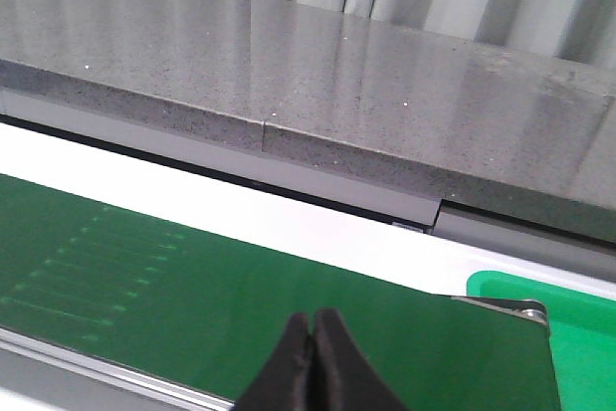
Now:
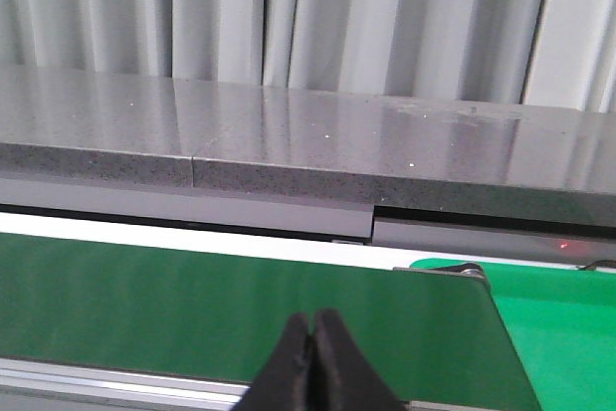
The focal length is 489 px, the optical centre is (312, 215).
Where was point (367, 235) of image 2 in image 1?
[430, 223]
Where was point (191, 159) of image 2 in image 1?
[263, 124]
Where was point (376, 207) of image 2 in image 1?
[444, 201]
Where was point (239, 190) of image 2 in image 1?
[306, 161]
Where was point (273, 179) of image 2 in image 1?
[342, 157]
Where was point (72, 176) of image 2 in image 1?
[145, 121]
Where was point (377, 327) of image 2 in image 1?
[427, 374]
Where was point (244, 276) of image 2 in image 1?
[303, 285]
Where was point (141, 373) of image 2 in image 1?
[201, 394]
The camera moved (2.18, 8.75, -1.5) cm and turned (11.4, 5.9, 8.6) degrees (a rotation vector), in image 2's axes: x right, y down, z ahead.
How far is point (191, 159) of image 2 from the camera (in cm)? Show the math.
Same point in image 1: (263, 124)
Lens distortion: small
Without the rotation = (263, 124) rotated by (-11.4, -5.9, -8.6) degrees = (207, 233)
Parallax in y = 233 - 159 = 74 px
Pixels from centre = 233 - 215 = 18 px
Depth = (focal length * move down - pixels from centre * move ahead) / parallax = (489 * 8.75 - 18 * (-1.5)) / 74 = (4278.75 - (-27)) / 74 = 4305.75 / 74 = 58.2 cm
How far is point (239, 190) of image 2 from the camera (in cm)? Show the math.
Same point in image 1: (306, 161)
Lens distortion: small
Without the rotation = (306, 161) rotated by (-11.4, -5.9, -8.6) degrees = (255, 264)
Parallax in y = 264 - 190 = 74 px
Pixels from centre = 264 - 215 = 49 px
Depth = (focal length * move down - pixels from centre * move ahead) / parallax = (489 * 8.75 - 49 * (-1.5)) / 74 = (4278.75 - (-73.5)) / 74 = 4352.25 / 74 = 58.8 cm
